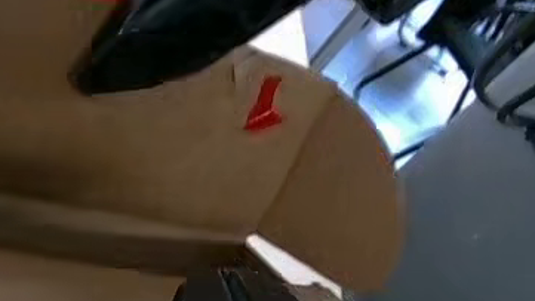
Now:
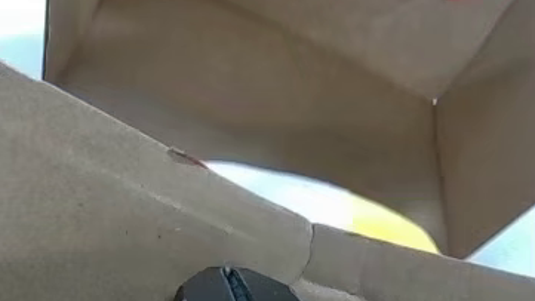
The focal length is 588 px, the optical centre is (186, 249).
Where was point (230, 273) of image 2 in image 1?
on the gripper
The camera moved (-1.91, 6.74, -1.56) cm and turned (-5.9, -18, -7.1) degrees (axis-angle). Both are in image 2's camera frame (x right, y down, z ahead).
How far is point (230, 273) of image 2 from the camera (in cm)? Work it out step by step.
Same point in image 1: it moves with the camera, so can't triangulate
Estimated depth ≈ 9.7 cm
